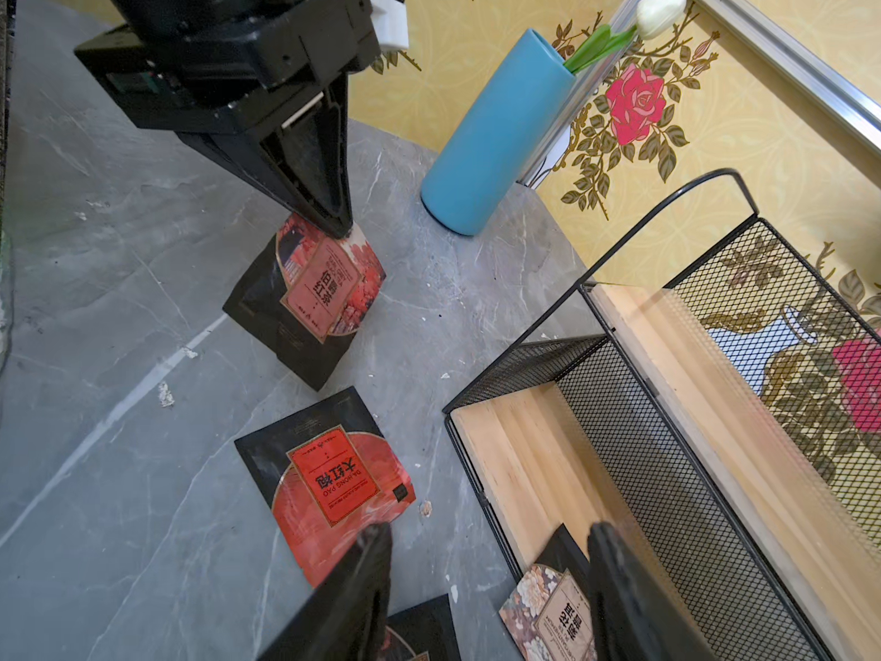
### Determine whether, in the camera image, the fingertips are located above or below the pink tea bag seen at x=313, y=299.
In the camera image, the fingertips are below the pink tea bag seen at x=313, y=299.

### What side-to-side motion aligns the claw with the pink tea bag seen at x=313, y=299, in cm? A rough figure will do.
It comes to 10 cm left.

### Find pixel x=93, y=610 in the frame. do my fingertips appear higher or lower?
The fingertips are higher in the frame.

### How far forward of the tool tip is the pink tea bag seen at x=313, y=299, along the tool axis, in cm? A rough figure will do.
Around 13 cm to go.

